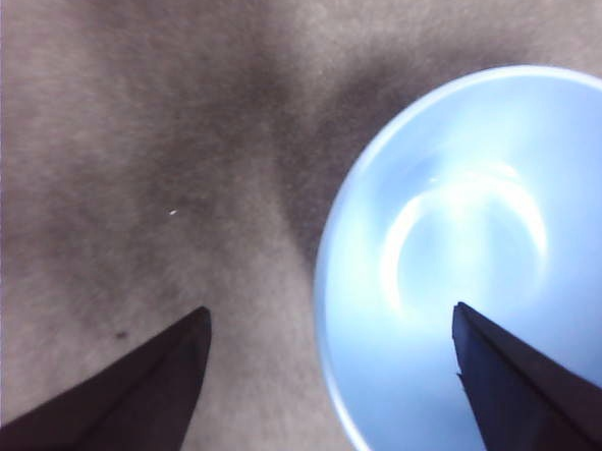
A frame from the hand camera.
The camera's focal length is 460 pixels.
Sideways move to line up with the bowl near x=489, y=258, please. (in cm) A rough figure will do.
Answer: 6 centimeters to the right
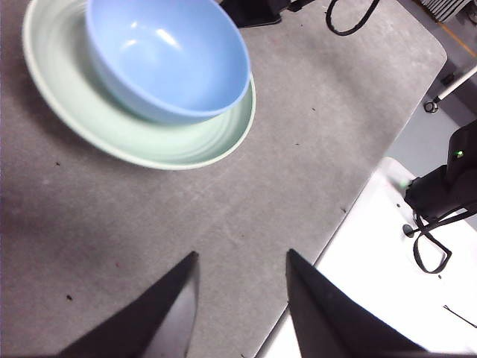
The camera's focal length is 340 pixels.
Sideways move to line up with the plate near x=150, y=142, please. (in cm) A rough figure will do.
Answer: 10 centimeters to the left
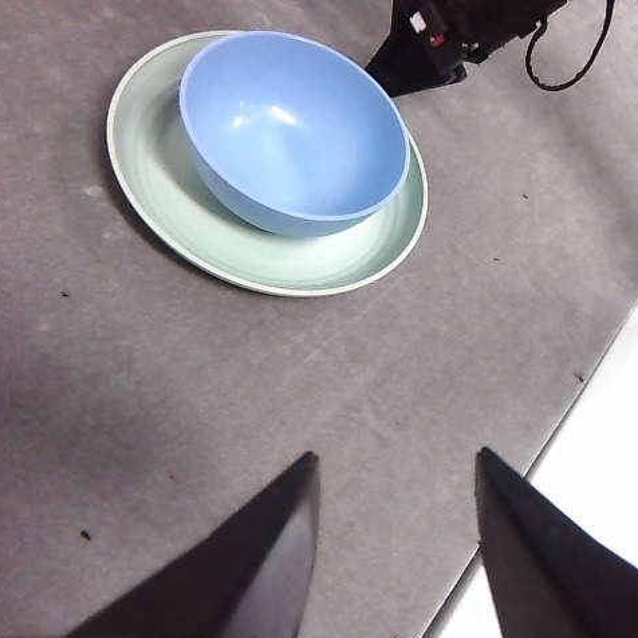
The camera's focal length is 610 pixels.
Sideways move to line up with the green plate near x=164, y=201, please. (in cm) A rough figure will do.
Answer: 14 centimeters to the left
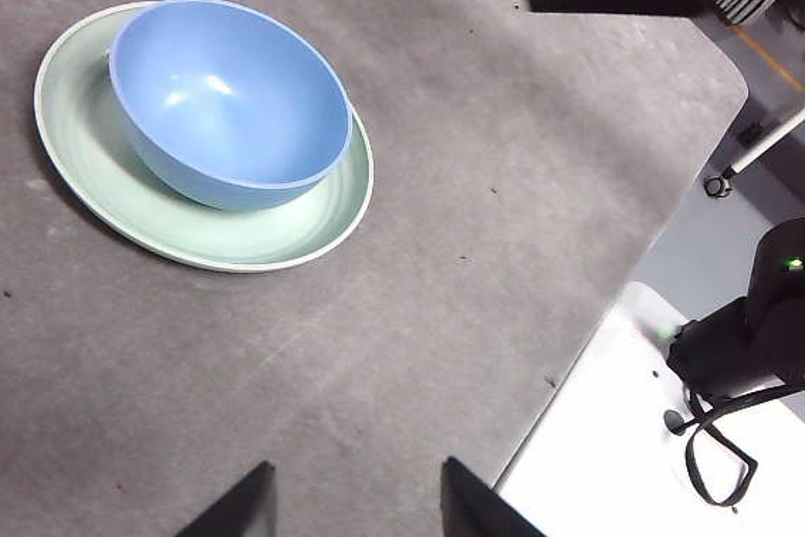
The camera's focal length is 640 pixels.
Sideways move to line up with the blue bowl near x=230, y=100, please. (in cm) A rough figure will do.
Answer: 9 centimeters to the left
